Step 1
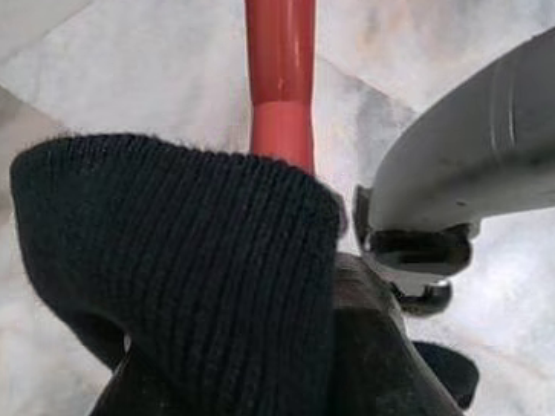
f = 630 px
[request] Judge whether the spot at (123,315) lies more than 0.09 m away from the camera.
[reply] no
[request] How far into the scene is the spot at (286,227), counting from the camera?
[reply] 0.061 m
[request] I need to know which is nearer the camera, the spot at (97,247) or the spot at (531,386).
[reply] the spot at (97,247)
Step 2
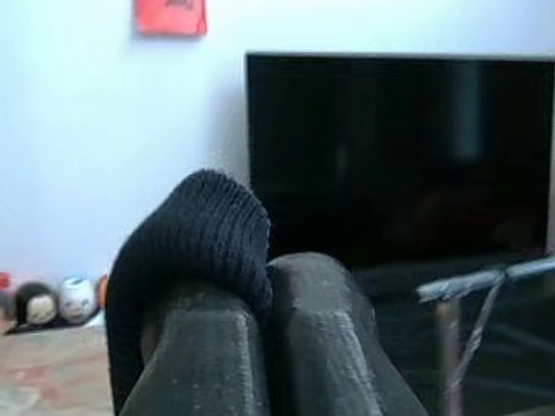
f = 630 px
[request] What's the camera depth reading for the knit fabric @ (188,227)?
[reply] 0.082 m
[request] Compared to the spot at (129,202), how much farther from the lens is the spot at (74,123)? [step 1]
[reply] 0.888 m
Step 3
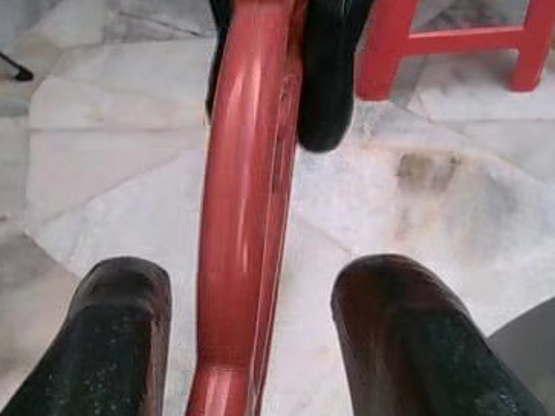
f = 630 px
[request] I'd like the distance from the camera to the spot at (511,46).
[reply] 1.142 m
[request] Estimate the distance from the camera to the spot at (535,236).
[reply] 1.017 m
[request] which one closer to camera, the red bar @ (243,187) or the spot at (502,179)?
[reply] the red bar @ (243,187)
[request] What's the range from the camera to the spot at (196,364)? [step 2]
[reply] 0.064 m
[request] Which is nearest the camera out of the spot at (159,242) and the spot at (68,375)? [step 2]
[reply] the spot at (159,242)
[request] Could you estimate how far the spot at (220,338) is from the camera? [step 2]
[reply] 0.069 m
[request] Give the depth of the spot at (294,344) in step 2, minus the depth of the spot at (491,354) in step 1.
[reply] -0.792 m
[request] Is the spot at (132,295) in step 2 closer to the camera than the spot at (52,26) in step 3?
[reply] yes
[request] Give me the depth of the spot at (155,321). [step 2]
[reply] 0.078 m
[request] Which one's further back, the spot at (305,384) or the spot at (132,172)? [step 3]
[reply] the spot at (132,172)
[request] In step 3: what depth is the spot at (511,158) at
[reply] 1.109 m
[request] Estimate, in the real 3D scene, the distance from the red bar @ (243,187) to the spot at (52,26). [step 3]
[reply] 1.378 m
